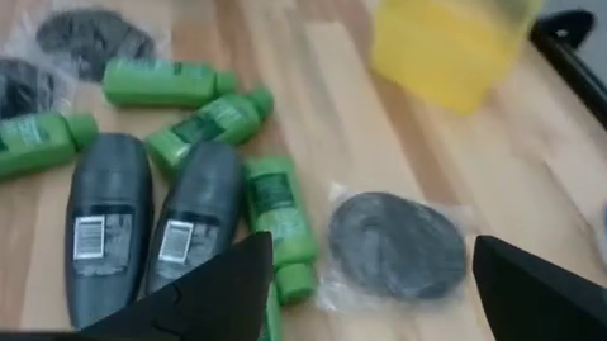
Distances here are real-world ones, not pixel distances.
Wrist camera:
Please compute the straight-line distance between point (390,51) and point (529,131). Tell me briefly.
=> Approximately 15.4 centimeters.
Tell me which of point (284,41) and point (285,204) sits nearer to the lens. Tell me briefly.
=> Point (285,204) is closer to the camera.
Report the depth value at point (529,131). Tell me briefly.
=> About 38.3 centimeters.
